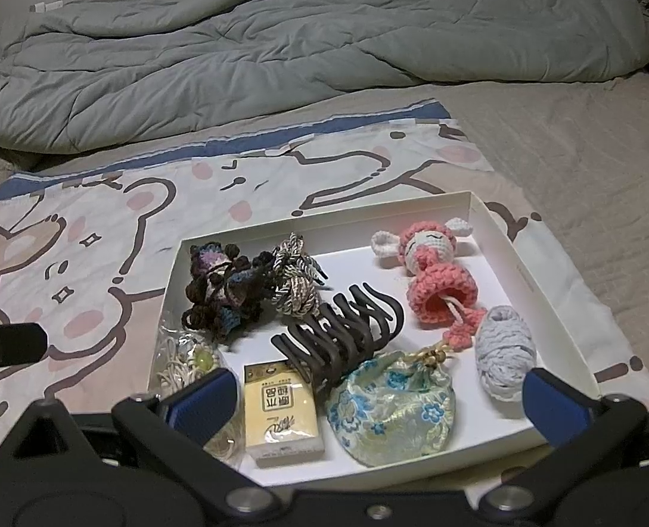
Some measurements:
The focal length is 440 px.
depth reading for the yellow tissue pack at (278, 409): 30.6 cm
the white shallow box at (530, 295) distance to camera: 34.6 cm
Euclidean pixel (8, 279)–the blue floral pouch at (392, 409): 55.4 cm
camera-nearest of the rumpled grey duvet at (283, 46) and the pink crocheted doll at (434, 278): the pink crocheted doll
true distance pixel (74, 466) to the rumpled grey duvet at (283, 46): 88.7 cm
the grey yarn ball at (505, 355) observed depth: 29.1 cm
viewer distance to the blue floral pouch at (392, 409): 29.1 cm
